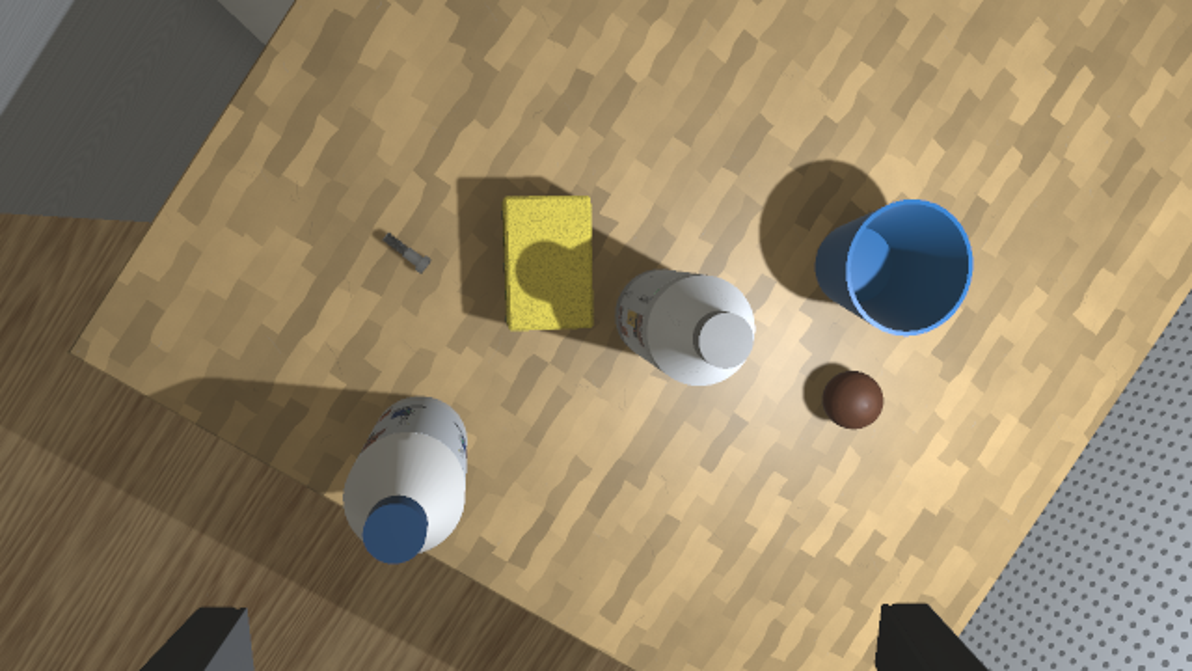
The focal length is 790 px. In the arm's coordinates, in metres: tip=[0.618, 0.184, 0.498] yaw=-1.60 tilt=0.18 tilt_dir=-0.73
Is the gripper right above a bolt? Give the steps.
Bolt: pixel (408, 252)
Where the gripper would land: (493, 319)
Gap right in the picture ≈ -0.056 m
Gap up in the picture ≈ 0.046 m
Picture right, in the arm's axes = (cos(yaw), sin(yaw)) = (cos(-1.60), sin(-1.60)) = (-0.029, -1.000)
Picture up, in the arm's axes = (-sin(yaw), cos(yaw)) = (1.000, -0.029)
Move = gap right × picture right + gap up × picture up = -0.056 × (-0.029, -1.000) + 0.046 × (1.000, -0.029) = (0.048, 0.055) m
New position = tip + move = (0.618, 0.184) + (0.048, 0.055) = (0.666, 0.239) m
Distance to move = √(0.048² + 0.055²) = 0.073 m
Lined up (within 0.02 m)? 0.073 ≥ 0.02, so no
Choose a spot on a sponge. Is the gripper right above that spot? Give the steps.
Sponge: pixel (548, 261)
Where the gripper would land: (493, 319)
Gap right in the picture ≈ 0.035 m
Gap up in the picture ≈ 0.042 m
Picture right, in the arm's axes = (cos(yaw), sin(yaw)) = (cos(-1.60), sin(-1.60)) = (-0.029, -1.000)
Picture up, in the arm's axes = (-sin(yaw), cos(yaw)) = (1.000, -0.029)
Move = gap right × picture right + gap up × picture up = 0.035 × (-0.029, -1.000) + 0.042 × (1.000, -0.029) = (0.041, -0.036) m
New position = tip + move = (0.618, 0.184) + (0.041, -0.036) = (0.659, 0.148) m
Distance to move = √(0.041² + (-0.036)²) = 0.055 m
Lined up (within 0.02 m)? 0.055 ≥ 0.02, so no
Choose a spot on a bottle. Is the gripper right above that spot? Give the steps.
Bottle: pixel (408, 479)
Where the gripper would land: (493, 319)
Gap right in the picture ≈ -0.047 m
Gap up in the picture ≈ -0.068 m
Picture right, in the arm's axes = (cos(yaw), sin(yaw)) = (cos(-1.60), sin(-1.60)) = (-0.029, -1.000)
Picture up, in the arm's axes = (-sin(yaw), cos(yaw)) = (1.000, -0.029)
Move = gap right × picture right + gap up × picture up = -0.047 × (-0.029, -1.000) + (-0.068) × (1.000, -0.029) = (-0.067, 0.049) m
New position = tip + move = (0.618, 0.184) + (-0.067, 0.049) = (0.551, 0.233) m
Distance to move = √((-0.067)² + 0.049²) = 0.083 m
Lined up (within 0.02 m)? 0.083 ≥ 0.02, so no
